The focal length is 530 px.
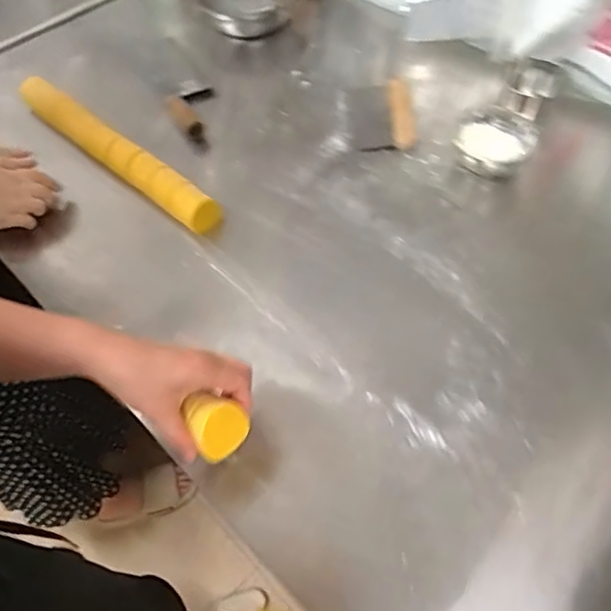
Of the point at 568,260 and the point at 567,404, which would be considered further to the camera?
the point at 567,404

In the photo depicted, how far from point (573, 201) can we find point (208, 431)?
0.574 meters

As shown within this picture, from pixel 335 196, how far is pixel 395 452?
373mm

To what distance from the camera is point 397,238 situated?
0.683 metres

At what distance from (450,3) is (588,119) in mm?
296

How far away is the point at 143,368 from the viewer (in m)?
0.446

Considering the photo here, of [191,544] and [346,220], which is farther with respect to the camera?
[191,544]

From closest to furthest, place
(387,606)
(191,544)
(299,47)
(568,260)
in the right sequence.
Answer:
1. (387,606)
2. (568,260)
3. (299,47)
4. (191,544)

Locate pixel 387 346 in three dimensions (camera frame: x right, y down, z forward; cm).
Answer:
(9.6, 4.7, 61.3)

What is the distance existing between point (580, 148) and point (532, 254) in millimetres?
224

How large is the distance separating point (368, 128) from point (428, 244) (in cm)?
24.6

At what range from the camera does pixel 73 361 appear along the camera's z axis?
44.1cm

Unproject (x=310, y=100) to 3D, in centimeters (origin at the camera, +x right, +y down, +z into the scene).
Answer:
(0.8, -34.5, 88.7)

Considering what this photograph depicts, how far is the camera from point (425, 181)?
74.0cm

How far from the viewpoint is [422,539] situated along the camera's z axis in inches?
19.46

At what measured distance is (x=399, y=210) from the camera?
0.709 m

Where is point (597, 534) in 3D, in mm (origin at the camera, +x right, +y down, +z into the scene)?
(428, 335, 761)

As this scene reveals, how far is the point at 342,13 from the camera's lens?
1065 millimetres

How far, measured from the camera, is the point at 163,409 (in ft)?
1.489

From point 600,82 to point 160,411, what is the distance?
0.778m

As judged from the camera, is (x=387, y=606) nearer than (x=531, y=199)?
Yes

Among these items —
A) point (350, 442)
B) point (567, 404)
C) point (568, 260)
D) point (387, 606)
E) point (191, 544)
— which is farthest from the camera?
point (191, 544)

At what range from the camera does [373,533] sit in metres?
0.506
